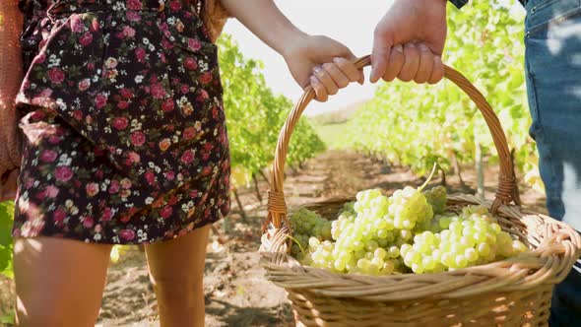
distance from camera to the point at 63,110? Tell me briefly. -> It's 85.9 centimeters away.
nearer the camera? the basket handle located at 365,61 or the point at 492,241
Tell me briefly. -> The point at 492,241 is the nearer one.
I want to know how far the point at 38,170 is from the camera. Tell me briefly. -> I'd estimate 83.8 centimeters.
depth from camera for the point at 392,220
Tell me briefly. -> Around 86.4 centimeters.
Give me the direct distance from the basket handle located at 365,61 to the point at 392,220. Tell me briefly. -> approx 20.7 centimeters
